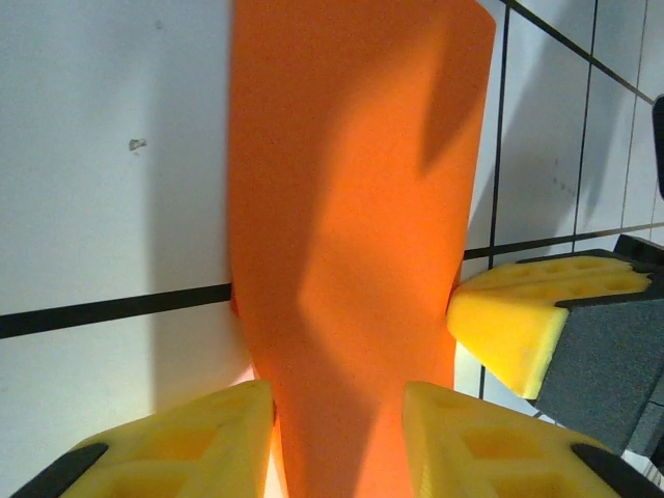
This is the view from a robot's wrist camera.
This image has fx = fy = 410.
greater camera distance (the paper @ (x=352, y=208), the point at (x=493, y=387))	The point at (x=493, y=387)
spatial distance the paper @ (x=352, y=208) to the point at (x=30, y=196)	73 millimetres
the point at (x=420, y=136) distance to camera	130 millimetres
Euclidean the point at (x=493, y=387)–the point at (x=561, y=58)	163 millimetres
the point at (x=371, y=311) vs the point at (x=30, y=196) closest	The point at (x=30, y=196)
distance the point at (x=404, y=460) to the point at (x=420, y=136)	112 millimetres
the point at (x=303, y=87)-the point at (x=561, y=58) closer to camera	The point at (x=303, y=87)
